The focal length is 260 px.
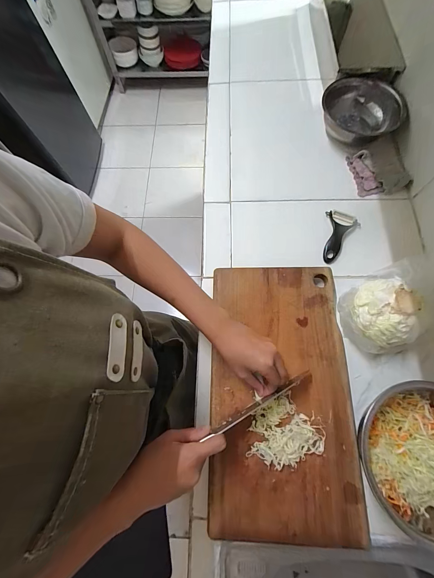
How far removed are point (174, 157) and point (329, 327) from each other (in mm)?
1801

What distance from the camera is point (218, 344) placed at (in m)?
0.382

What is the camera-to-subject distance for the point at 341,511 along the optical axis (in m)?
0.370

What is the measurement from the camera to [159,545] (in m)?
1.133

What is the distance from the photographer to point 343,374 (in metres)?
0.430

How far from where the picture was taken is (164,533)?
1147 millimetres

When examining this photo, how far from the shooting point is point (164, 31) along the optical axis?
1.725 m

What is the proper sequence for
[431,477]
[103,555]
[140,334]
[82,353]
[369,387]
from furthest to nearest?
1. [103,555]
2. [369,387]
3. [431,477]
4. [140,334]
5. [82,353]

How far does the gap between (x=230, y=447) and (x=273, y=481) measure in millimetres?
77

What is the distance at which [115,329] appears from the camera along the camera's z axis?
0.827 feet

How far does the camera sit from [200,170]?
1.787 m

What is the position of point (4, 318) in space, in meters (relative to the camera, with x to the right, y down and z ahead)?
(-0.147, 0.021, 0.178)

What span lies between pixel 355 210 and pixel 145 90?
2215 mm

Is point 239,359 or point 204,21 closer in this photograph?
point 239,359

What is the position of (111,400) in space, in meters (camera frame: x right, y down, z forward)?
(-0.124, 0.131, 0.303)

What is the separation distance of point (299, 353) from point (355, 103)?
626 millimetres

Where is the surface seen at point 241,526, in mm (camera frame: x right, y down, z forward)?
(35, 342, 376)

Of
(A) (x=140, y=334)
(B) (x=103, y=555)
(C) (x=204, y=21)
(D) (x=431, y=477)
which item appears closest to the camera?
(A) (x=140, y=334)

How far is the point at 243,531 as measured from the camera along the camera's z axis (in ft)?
1.230

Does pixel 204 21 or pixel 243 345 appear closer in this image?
pixel 243 345

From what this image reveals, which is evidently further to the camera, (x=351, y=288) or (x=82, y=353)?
(x=351, y=288)

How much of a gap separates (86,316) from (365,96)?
0.765 metres

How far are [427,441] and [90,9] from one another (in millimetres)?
2730
